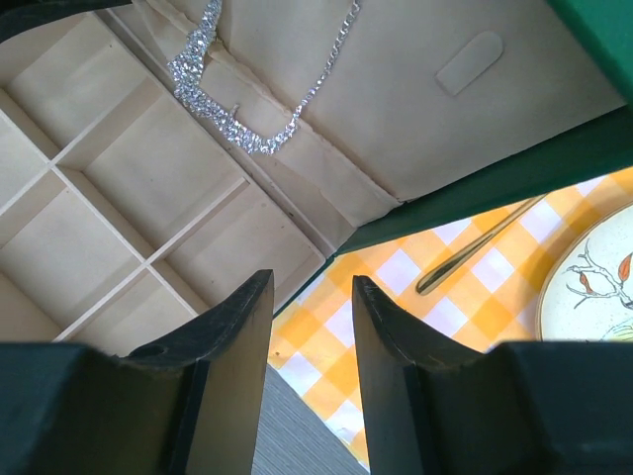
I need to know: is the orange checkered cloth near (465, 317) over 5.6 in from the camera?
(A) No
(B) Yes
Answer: (B)
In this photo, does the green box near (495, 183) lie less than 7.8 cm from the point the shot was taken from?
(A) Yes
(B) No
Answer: (B)
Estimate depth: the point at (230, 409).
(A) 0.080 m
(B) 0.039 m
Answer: (A)
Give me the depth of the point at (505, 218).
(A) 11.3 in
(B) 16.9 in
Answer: (A)
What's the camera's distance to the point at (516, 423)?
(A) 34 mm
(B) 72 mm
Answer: (A)
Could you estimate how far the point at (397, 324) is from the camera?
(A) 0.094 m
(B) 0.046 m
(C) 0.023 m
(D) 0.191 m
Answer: (A)
